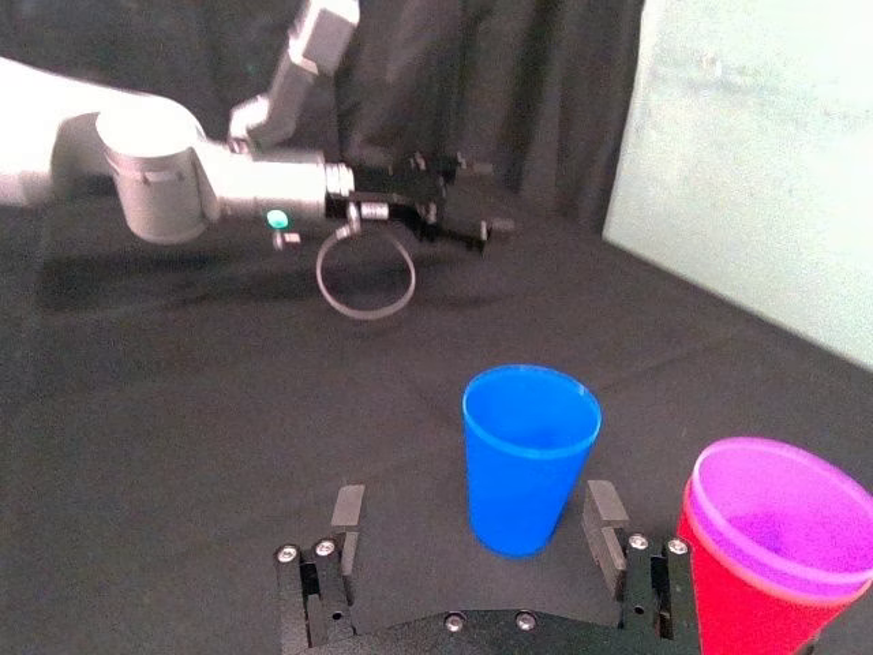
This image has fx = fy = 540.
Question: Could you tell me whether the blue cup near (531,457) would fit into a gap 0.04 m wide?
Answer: No

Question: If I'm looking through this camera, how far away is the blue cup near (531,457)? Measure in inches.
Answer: 8.8 in

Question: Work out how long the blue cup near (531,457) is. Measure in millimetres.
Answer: 97 mm

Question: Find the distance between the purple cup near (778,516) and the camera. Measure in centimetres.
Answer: 22.5 cm

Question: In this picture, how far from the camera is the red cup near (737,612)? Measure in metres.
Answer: 0.190 m

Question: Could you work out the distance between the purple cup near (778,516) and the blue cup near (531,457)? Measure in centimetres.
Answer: 10.8 cm

